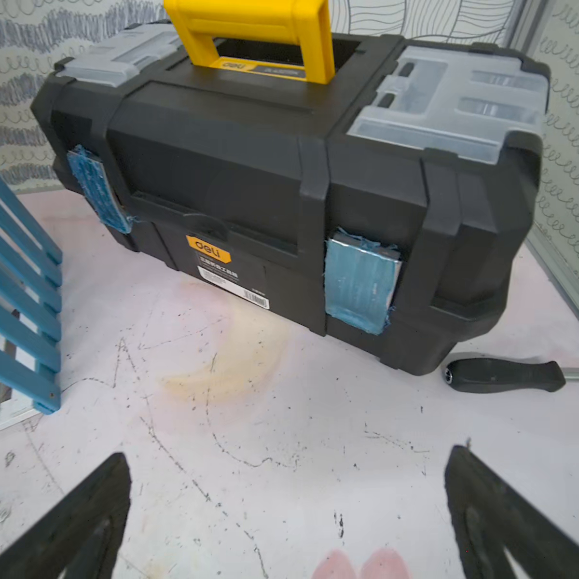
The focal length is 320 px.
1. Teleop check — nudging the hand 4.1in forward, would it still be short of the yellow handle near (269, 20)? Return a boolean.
true
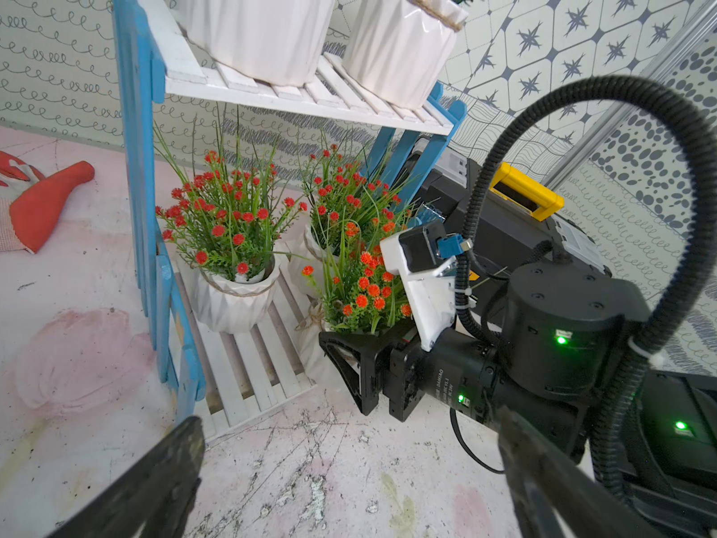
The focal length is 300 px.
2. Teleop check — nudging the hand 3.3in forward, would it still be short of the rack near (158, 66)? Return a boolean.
true
